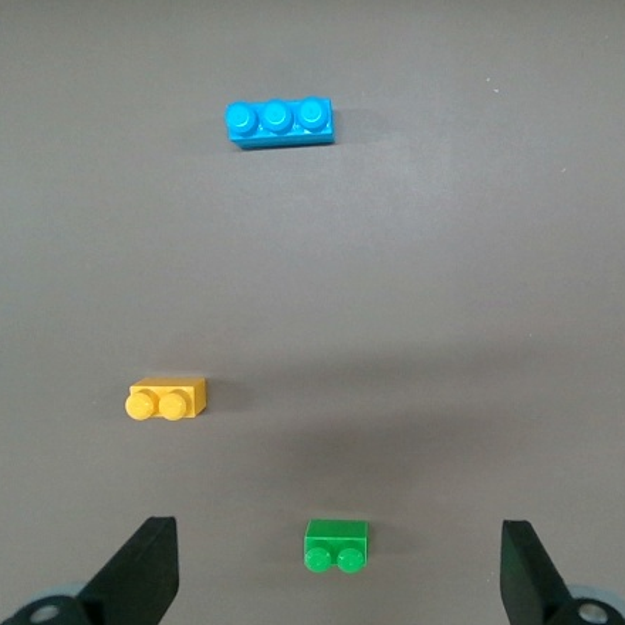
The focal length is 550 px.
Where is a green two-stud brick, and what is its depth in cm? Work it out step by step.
Location: (340, 544)
Edges: (304, 546), (368, 546)
Size in pixels = 368 - 304 = 64 px
Actual size ≈ 6.4 cm
Distance from the camera = focal length · actual size / size in pixels = 550 · 6.4 / 64 = 55.0 cm
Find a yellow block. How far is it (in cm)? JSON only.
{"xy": [166, 401], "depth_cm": 52.1}
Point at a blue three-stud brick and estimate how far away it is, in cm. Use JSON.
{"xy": [280, 118], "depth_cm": 48.7}
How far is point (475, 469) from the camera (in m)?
0.587
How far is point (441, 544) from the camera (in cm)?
60.0
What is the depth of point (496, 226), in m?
0.551
